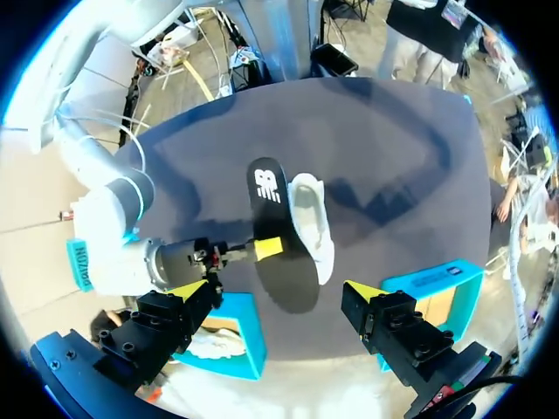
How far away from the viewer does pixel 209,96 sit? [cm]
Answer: 128.3 cm
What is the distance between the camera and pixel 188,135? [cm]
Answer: 53.4 cm
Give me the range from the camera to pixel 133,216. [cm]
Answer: 25.7 cm
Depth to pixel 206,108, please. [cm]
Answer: 51.6 cm
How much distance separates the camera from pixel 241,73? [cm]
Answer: 93.0 cm
